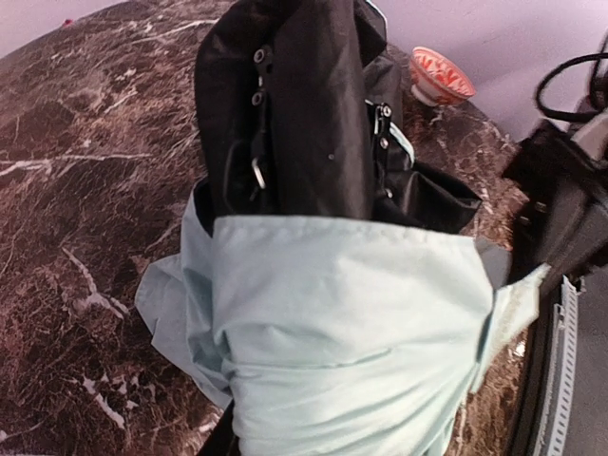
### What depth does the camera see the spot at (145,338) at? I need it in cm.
18.7cm

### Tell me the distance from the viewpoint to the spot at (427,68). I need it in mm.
464mm

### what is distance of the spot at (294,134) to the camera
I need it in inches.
2.5in

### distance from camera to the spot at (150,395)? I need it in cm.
8.6cm

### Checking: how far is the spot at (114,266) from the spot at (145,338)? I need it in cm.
5.5cm

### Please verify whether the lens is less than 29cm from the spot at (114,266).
yes

